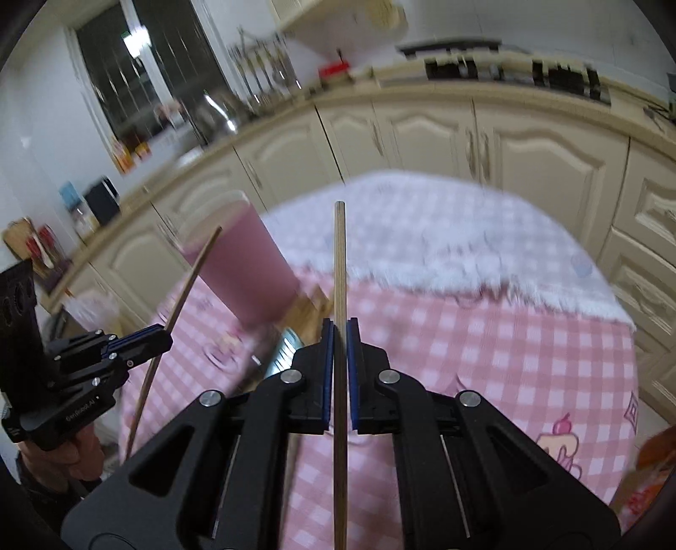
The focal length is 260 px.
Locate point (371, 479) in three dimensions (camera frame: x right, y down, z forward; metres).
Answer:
(0.020, 0.139, 0.122)

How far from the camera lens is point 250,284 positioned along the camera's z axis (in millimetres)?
224

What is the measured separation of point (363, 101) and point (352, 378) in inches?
38.52

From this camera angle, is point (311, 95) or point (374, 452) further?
point (311, 95)

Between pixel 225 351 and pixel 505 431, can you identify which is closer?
pixel 505 431

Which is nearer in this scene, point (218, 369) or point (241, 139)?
point (218, 369)

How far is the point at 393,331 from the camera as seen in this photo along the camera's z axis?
8.02 inches

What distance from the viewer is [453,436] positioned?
0.06 meters

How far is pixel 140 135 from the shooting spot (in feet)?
3.76

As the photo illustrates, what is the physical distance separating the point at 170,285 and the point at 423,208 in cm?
120.0

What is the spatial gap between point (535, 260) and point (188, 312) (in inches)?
16.26

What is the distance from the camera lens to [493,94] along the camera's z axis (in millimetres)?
438

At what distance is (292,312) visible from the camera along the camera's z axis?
25.2 cm

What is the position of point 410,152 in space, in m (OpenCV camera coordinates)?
(0.242, -0.371, 0.827)

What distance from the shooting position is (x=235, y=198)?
0.23m

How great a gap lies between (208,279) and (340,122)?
1031mm

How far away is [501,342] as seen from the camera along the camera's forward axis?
160 millimetres

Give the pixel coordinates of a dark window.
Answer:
[148,71]
